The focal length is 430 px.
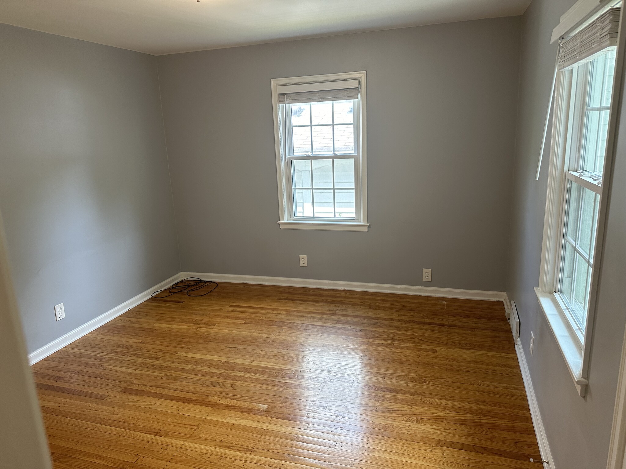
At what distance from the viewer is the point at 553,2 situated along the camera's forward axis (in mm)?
2316

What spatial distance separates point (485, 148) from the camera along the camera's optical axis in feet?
12.2

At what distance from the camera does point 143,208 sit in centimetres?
436

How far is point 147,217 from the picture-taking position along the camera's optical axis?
443cm

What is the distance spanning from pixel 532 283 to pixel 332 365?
1436mm

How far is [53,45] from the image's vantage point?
11.0 feet

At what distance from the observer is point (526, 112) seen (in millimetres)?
3164

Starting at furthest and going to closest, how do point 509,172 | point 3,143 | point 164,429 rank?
point 509,172 > point 3,143 > point 164,429

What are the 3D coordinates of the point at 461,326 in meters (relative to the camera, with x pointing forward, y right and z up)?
(3.55, 1.23, -0.76)

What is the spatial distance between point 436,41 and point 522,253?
6.36 feet

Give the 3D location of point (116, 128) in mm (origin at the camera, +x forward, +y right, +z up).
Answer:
(3980, -1829, 992)

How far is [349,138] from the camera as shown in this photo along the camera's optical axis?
4.11 m

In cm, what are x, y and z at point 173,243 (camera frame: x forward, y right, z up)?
(484, -158, -10)

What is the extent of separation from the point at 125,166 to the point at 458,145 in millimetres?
3106

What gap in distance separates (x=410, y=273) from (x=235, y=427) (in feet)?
7.76

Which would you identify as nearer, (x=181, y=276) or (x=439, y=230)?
(x=439, y=230)

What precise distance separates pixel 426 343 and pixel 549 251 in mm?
1328

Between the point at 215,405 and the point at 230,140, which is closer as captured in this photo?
the point at 215,405

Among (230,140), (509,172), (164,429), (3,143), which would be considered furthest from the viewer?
(230,140)

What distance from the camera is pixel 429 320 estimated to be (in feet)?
12.1

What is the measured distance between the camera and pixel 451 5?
122 inches

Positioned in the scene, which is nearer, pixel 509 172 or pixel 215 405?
pixel 215 405

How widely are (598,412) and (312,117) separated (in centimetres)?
341
